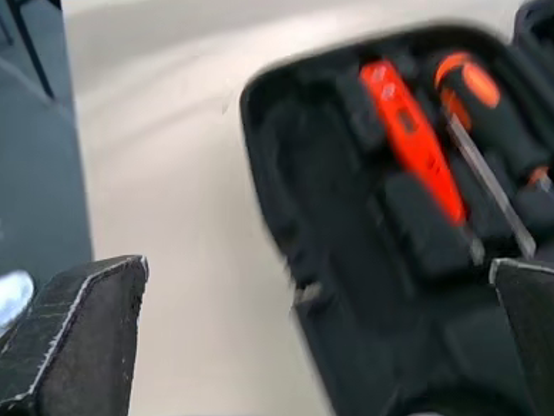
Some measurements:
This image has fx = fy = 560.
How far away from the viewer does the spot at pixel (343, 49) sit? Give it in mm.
295 mm
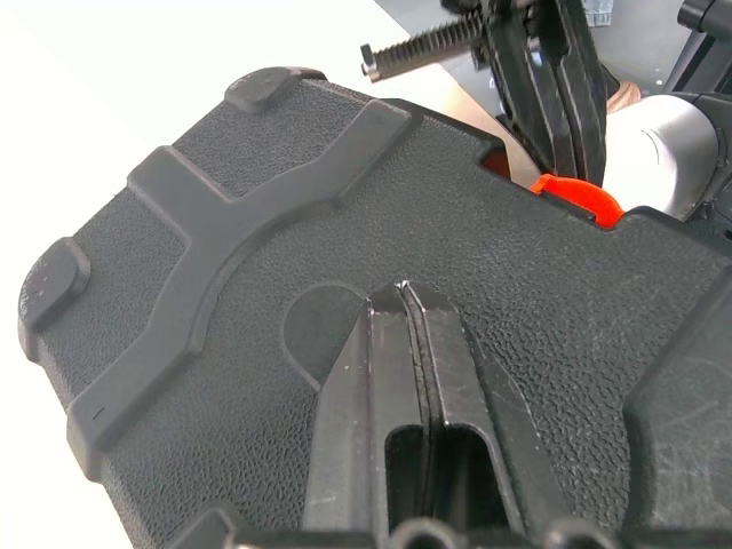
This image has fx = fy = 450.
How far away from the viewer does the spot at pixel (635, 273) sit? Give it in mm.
101 mm
